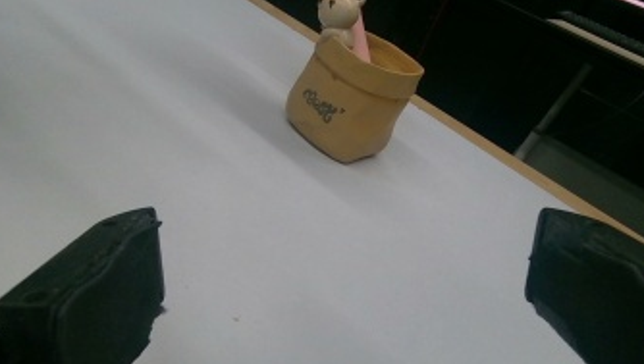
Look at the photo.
Question: Find the depth of the holder near (351, 99). Answer in cm.
Answer: 28.7 cm

Question: Distance from camera: which is greater, point (483, 307) or point (61, 189)?
Answer: Point (483, 307)

Question: Which is closer to where the photo was taken from, point (533, 324) or point (87, 250)?
Answer: Point (87, 250)

Question: depth of point (172, 255)
Answer in cm.
Answer: 19.2 cm

Question: Determine whether point (319, 342) is positioned farther from the camera than point (533, 330).
Answer: No

Question: Point (87, 250) to the holder near (351, 99), how far? Answer in cm.
Answer: 23.5 cm

Question: Point (61, 189) is how far from point (172, 255)? Answer in cm.
Answer: 6.5 cm

Question: Tell me how far it is between point (483, 307) and point (533, 324). Answer in cm.
Answer: 3.2 cm

